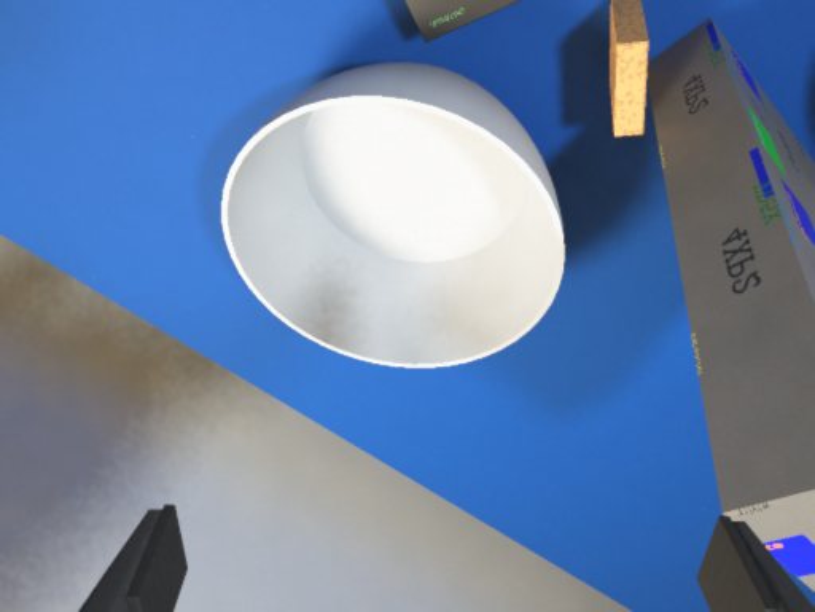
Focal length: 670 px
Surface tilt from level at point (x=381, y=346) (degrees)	85
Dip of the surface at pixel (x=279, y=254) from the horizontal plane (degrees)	77
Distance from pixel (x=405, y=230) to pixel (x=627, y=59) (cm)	19
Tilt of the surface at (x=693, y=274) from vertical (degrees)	0
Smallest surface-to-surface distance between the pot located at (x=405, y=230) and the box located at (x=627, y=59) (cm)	4
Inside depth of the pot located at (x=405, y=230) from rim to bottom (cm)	8
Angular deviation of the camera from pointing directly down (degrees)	46
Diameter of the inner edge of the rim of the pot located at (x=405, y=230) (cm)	18
